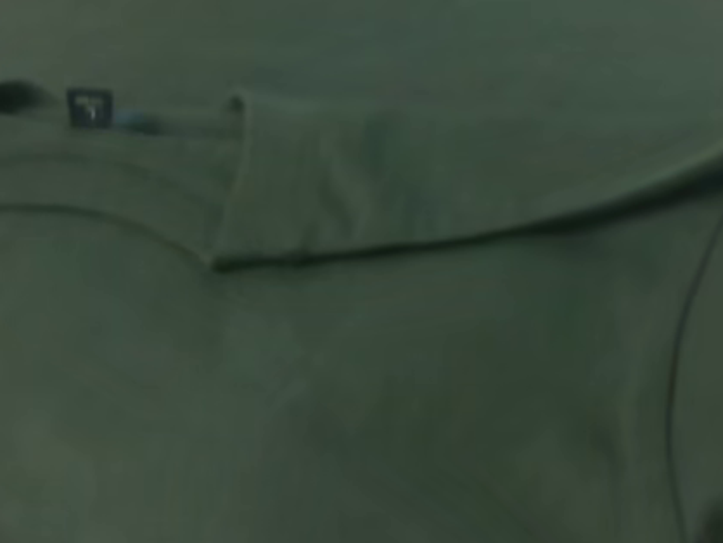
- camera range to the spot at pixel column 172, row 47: 18.3 in.
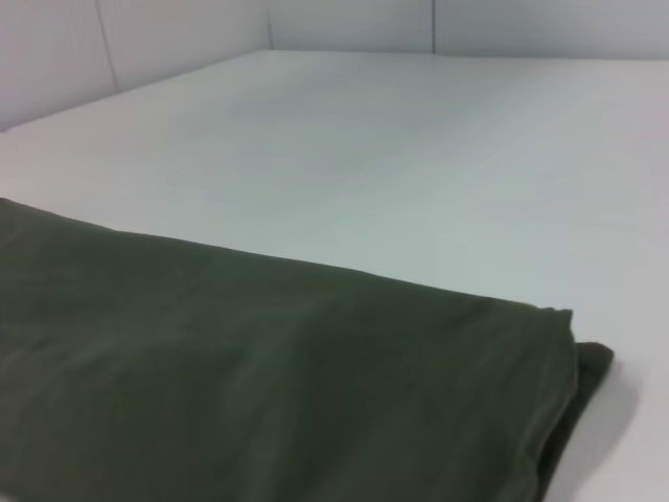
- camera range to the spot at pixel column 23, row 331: 16.5 in.
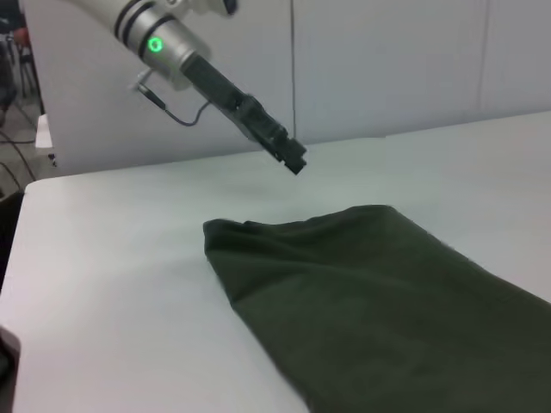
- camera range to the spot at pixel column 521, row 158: 32.3 in.
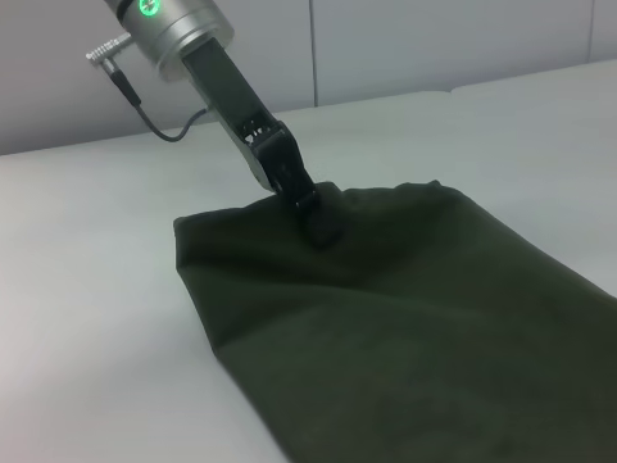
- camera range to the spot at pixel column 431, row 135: 31.4 in.
